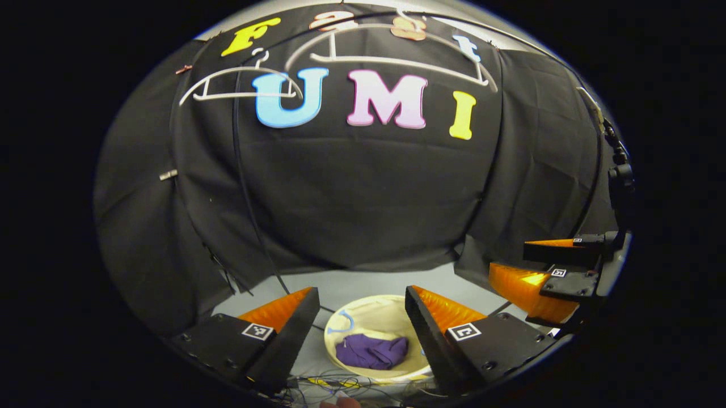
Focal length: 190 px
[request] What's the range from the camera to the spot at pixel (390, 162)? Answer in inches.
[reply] 28.4 inches.
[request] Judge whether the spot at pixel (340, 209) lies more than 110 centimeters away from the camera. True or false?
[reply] False.
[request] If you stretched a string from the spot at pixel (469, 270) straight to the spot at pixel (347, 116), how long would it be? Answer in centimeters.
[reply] 118.7 centimeters.
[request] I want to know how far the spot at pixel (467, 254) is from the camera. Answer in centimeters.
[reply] 98.2 centimeters.
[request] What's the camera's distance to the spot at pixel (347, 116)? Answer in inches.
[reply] 24.5 inches.
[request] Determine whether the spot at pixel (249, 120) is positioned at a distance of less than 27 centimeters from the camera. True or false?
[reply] False.
